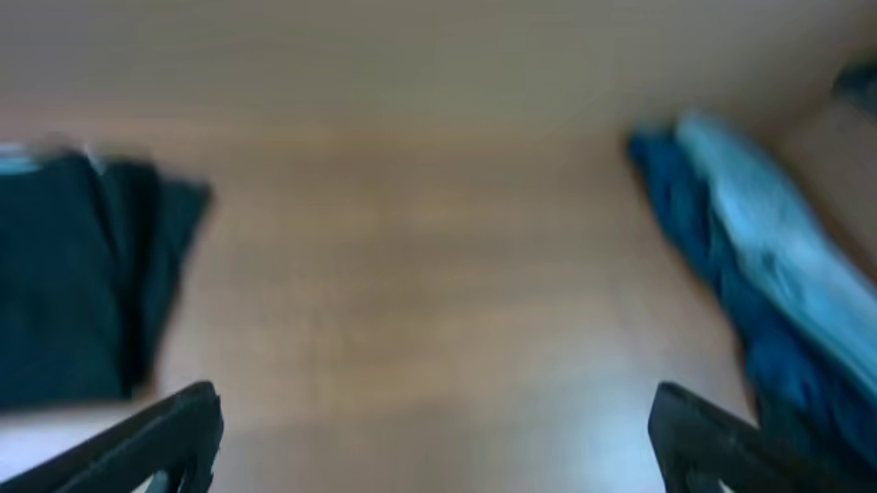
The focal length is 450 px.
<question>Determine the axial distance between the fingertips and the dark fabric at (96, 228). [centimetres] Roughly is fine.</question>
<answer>28 cm.</answer>
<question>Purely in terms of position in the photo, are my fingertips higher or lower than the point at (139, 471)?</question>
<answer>Higher.</answer>
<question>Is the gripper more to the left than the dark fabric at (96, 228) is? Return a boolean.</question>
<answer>False</answer>
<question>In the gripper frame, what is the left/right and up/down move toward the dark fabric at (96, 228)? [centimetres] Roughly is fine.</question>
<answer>Left: 30 cm and down: 8 cm.</answer>
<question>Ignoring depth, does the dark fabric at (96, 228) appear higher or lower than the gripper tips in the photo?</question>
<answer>Higher.</answer>
